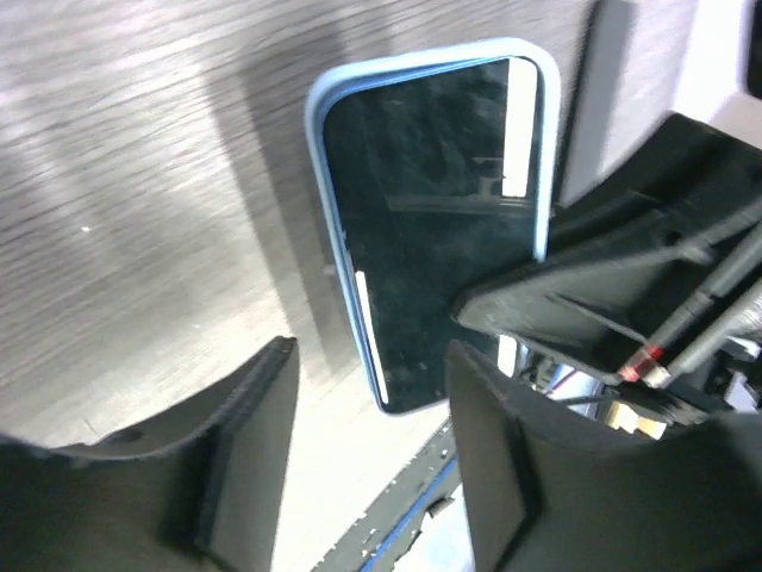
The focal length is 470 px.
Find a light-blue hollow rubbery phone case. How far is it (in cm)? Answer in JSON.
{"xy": [339, 82], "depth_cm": 12.1}
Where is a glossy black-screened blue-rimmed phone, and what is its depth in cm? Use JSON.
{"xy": [432, 142], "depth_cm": 13.8}
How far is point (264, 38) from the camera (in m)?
0.141
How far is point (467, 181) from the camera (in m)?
0.150
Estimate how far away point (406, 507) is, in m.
0.360
